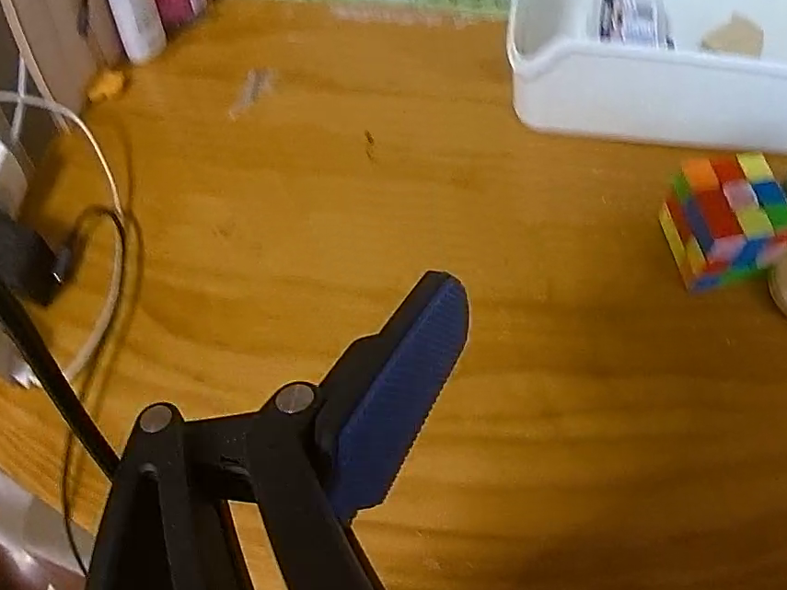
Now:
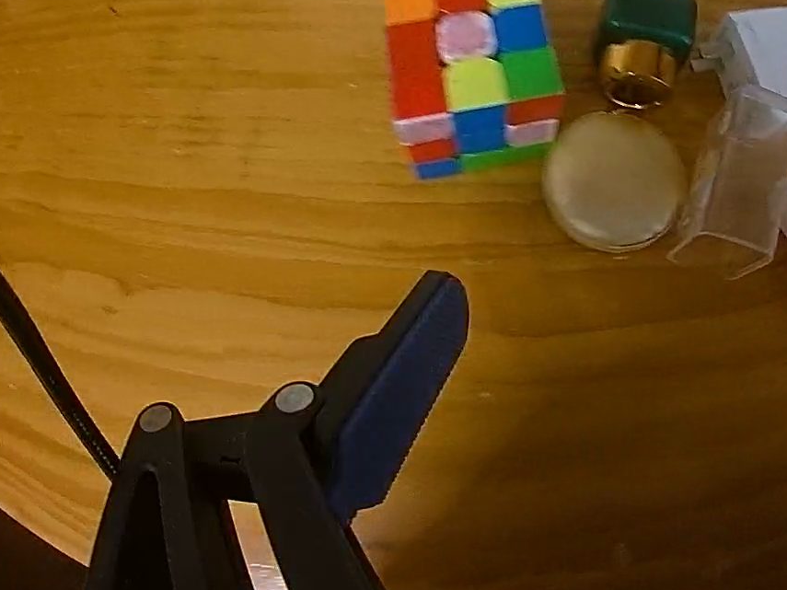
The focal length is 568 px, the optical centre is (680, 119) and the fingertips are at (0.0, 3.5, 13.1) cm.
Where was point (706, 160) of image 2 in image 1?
out of view
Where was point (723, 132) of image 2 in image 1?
out of view
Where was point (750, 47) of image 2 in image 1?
out of view
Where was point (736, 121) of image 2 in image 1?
out of view
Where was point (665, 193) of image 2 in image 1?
out of view
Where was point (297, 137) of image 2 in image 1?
[585, 266]
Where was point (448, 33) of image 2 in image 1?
[730, 195]
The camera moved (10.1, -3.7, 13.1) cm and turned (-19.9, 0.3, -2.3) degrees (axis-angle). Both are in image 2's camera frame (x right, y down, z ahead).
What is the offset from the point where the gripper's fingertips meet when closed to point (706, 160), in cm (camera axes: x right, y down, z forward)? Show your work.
In image 1: out of view, so can't triangulate
Depth ~ 20.9 cm
Right of the camera = (x - centre x) * depth / focal length = (706 - 680) * 20.9 / 568 = 1.0 cm
Down from the camera = (y - centre y) * depth / focal length = (160 - 119) * 20.9 / 568 = 1.5 cm
From the fingertips = (right, down, depth) - fingertips = (1.0, 1.5, 20.9) - (0.0, 3.5, 13.1) = (1.0, -2.0, 7.8) cm
Between the fingers? no
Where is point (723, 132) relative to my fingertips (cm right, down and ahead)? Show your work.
In image 1: out of view, so can't triangulate
Depth ~ 20.4 cm
Right of the camera = (x - centre x) * depth / focal length = (723 - 680) * 20.4 / 568 = 1.5 cm
Down from the camera = (y - centre y) * depth / focal length = (132 - 119) * 20.4 / 568 = 0.5 cm
From the fingertips = (right, down, depth) - fingertips = (1.5, 0.5, 20.4) - (0.0, 3.5, 13.1) = (1.5, -3.0, 7.3) cm
Between the fingers? no
